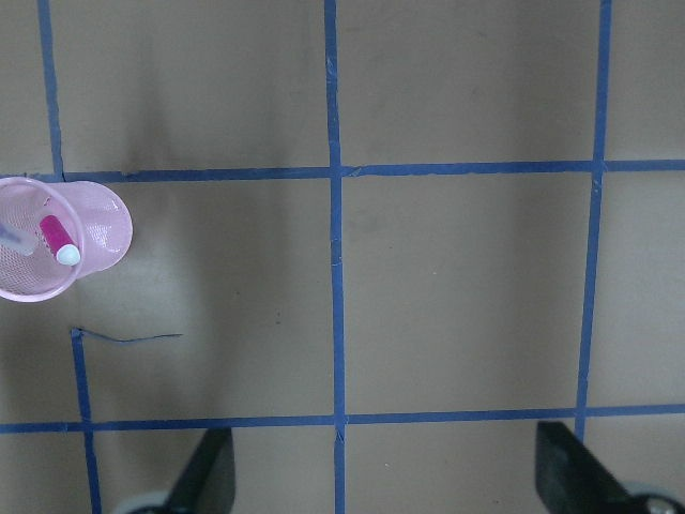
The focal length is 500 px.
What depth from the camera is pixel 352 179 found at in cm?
45.0

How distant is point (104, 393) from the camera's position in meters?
0.481

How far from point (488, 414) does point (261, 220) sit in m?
0.291

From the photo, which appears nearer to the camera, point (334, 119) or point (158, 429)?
point (334, 119)

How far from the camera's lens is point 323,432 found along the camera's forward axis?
0.492 m

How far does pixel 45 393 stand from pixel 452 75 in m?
0.484

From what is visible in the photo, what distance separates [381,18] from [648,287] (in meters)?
0.350

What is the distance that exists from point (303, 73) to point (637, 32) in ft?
0.966

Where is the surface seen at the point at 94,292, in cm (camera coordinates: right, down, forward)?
(-23.3, 3.3, 46.3)

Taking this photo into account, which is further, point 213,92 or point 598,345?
point 598,345

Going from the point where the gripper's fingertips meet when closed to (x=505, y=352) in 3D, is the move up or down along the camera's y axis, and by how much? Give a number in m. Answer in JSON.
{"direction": "down", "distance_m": 0.035}

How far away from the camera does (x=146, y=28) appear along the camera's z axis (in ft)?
1.395

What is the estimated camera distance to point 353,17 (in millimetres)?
427

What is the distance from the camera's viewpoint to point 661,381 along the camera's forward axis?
0.489m

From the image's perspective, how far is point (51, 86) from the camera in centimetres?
43.2

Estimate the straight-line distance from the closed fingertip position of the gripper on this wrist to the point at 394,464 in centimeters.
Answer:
37.2

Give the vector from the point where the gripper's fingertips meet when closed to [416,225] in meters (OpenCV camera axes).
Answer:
(0.055, -0.087, 0.298)

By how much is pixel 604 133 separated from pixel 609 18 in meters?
0.097

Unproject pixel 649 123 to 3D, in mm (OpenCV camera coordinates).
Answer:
(274, -120, 447)

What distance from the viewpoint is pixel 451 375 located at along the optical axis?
0.484 metres

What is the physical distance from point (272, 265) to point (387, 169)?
0.137 meters

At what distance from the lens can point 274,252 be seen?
18.13 inches

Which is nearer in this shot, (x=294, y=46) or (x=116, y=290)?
(x=294, y=46)

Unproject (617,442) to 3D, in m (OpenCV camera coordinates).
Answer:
(0.274, 0.187, 0.500)

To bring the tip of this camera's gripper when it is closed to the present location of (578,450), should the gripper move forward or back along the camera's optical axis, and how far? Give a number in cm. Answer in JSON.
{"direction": "back", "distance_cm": 3.4}
